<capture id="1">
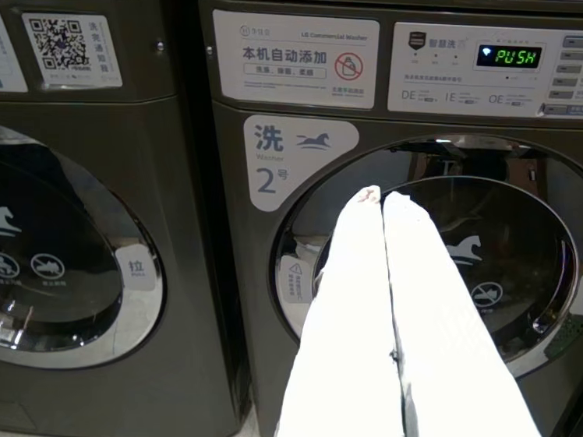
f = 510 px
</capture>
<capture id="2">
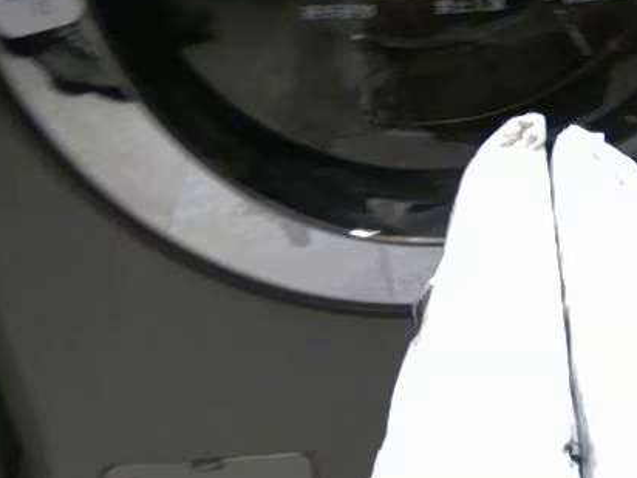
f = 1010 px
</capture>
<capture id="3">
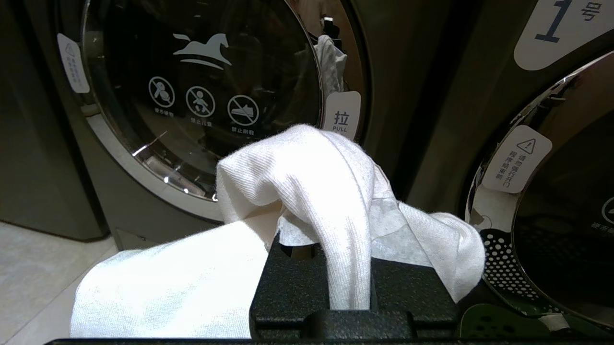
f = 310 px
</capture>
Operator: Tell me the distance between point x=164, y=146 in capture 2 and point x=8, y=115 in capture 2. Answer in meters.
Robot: Approx. 0.086 m.
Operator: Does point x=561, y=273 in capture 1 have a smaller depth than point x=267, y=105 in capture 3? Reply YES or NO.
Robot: NO.
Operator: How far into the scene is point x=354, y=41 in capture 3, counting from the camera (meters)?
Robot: Approx. 0.408 m.
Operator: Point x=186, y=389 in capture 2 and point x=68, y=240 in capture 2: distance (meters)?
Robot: Approx. 0.152 m.
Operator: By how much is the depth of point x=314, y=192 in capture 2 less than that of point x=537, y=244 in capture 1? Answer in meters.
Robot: 0.098 m.
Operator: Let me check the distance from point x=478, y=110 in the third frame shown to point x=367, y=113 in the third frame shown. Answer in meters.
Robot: Approx. 0.146 m.
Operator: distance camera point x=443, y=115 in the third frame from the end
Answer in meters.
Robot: Approx. 0.614 m.
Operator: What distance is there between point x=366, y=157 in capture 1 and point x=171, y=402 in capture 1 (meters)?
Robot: Approx. 0.725 m.
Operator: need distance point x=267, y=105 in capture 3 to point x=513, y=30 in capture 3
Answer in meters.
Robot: Approx. 0.334 m.
